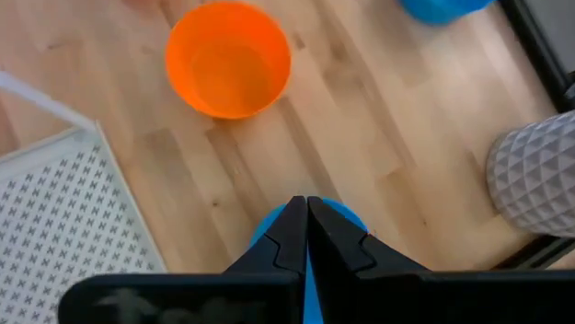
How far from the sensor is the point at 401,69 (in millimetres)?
363

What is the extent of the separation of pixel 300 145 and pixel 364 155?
0.246 feet

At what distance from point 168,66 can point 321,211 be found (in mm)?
246

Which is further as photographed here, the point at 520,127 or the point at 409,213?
the point at 520,127

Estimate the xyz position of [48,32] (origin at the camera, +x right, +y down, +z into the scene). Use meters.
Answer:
(-0.247, -0.133, 0.304)

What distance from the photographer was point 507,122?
37.7 centimetres

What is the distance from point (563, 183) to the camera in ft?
0.910

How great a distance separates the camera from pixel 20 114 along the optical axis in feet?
0.954

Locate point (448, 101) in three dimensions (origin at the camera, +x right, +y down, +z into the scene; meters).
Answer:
(0.198, -0.074, 0.368)

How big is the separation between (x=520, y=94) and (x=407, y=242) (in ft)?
0.815

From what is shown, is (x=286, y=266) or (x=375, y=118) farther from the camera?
(x=375, y=118)

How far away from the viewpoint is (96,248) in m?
0.284

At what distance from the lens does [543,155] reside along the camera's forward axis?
299mm

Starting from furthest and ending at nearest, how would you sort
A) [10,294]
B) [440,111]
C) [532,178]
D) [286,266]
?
[440,111] → [532,178] → [10,294] → [286,266]

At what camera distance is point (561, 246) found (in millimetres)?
349

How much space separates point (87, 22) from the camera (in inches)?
12.28

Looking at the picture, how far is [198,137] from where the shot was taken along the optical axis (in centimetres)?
31.5

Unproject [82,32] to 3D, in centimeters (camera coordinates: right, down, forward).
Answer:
(-21.5, -13.6, 31.0)

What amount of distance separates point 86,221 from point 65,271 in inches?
1.92

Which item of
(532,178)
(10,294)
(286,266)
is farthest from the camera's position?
(532,178)

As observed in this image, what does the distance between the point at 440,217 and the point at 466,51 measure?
21.5 cm

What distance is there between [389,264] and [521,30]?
476 millimetres

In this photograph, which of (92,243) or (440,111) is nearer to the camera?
(92,243)
